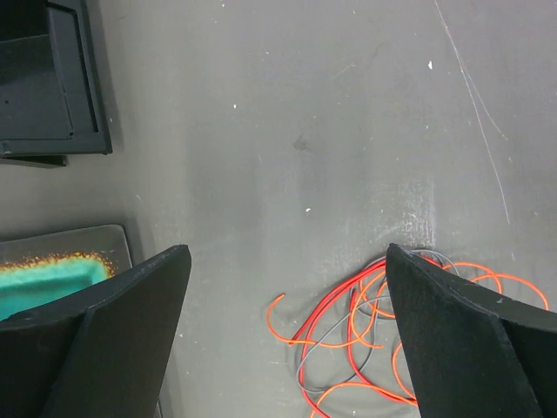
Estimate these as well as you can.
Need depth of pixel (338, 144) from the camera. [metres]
0.288 metres

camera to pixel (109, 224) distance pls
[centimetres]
28.7 centimetres

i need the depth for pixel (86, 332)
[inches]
3.0 inches

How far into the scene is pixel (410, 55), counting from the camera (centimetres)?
28.5 centimetres

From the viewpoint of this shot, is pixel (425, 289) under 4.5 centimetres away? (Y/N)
N

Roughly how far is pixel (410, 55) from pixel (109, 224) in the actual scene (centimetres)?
29.2 centimetres

